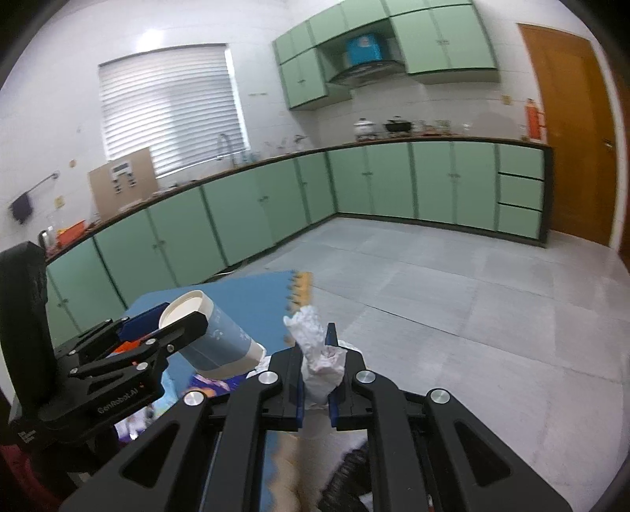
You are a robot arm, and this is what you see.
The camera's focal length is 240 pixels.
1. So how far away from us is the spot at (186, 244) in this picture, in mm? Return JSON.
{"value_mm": 1543}
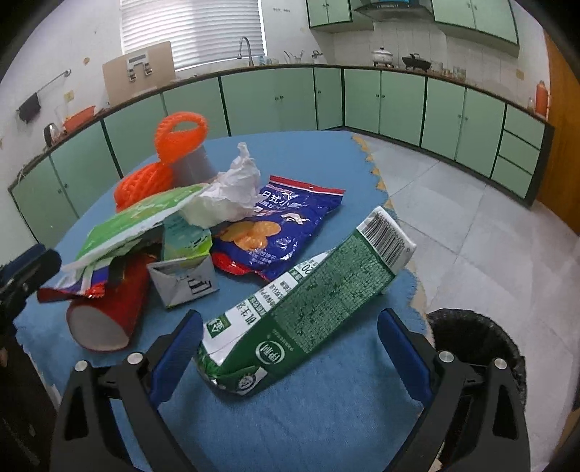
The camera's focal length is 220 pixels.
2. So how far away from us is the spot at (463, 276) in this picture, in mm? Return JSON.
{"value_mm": 690}
